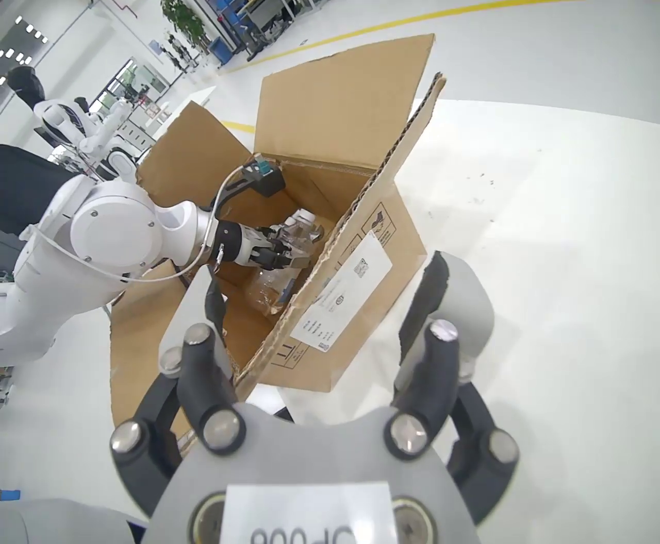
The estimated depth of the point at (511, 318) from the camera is 257 mm.
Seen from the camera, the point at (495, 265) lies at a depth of 288 mm.
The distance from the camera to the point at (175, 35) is 4937 mm.
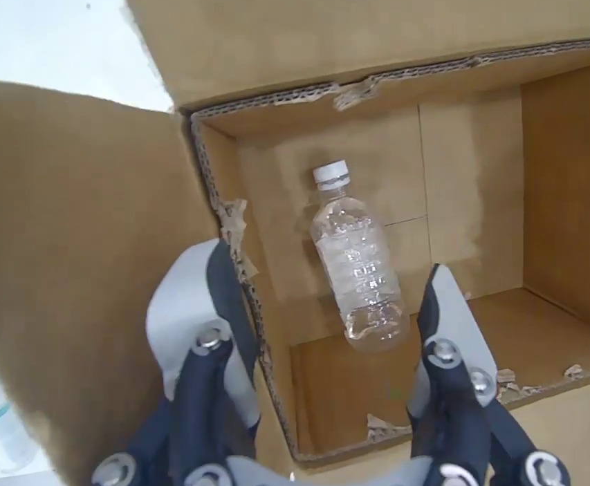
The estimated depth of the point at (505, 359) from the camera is 254 mm.
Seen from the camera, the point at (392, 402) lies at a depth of 240 mm.
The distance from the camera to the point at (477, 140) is 322 mm.
